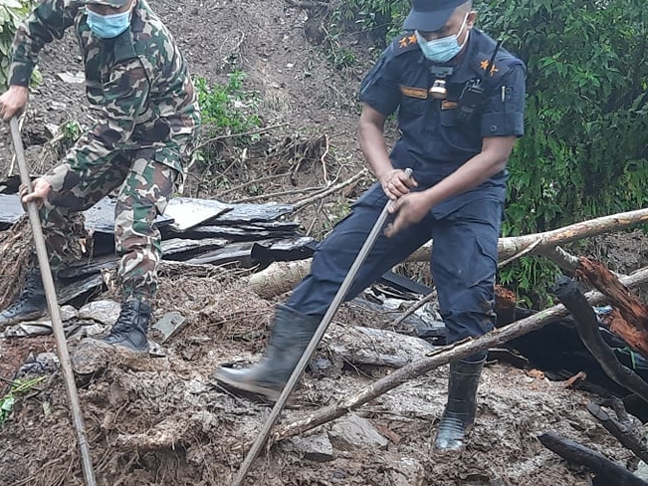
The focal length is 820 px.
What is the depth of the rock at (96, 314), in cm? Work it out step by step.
Edge pixels: (80, 307), (117, 317)
Actual size ~ 21.4 cm
Size in pixels = sqrt((117 - 80)**2 + (317 - 307)**2) = 38 px
Depth = focal length * actual size / size in pixels = 820 * 21.4 / 38 = 461.8 cm
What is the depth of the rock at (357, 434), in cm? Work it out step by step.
Edge pixels: (331, 441), (387, 439)
Actual size ~ 24.5 cm
Size in pixels = sqrt((387 - 331)**2 + (441 - 439)**2) = 56 px
Depth = focal length * actual size / size in pixels = 820 * 24.5 / 56 = 358.8 cm
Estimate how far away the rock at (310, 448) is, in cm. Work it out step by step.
Edge pixels: (287, 444), (332, 444)
Actual size ~ 18.8 cm
Size in pixels = 332 - 287 = 45 px
Depth = focal length * actual size / size in pixels = 820 * 18.8 / 45 = 342.6 cm
